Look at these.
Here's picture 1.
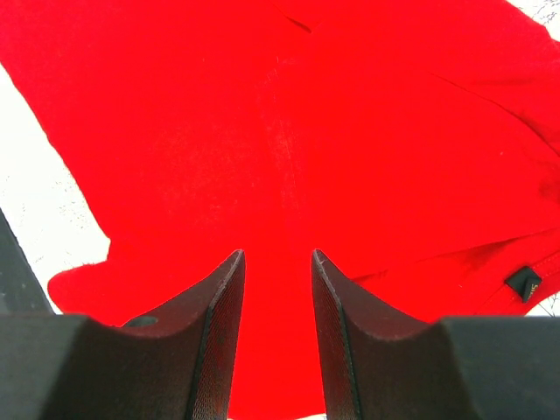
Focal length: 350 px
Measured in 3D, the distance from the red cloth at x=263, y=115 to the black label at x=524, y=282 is two hundred ten millimetres.
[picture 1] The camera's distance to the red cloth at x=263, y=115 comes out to two hundred sixty-four millimetres.
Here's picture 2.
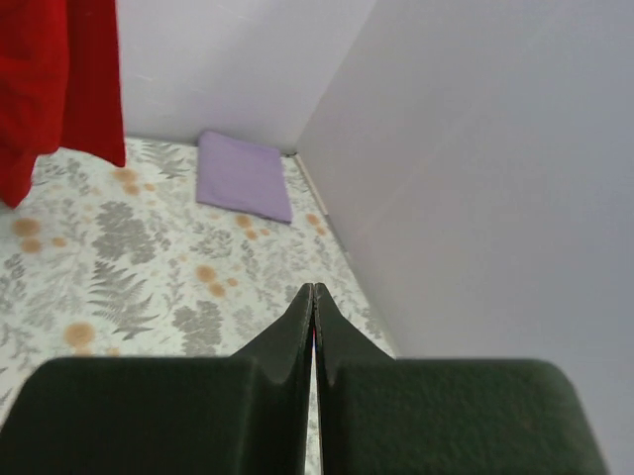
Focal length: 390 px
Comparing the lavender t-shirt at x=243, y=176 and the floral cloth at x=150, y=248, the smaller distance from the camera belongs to the floral cloth.
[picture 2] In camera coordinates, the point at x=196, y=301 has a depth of seven hundred nine millimetres.
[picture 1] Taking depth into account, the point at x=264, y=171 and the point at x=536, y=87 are one hundred eighty-five millimetres apart.
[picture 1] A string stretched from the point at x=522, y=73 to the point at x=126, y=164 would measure three hundred six millimetres.
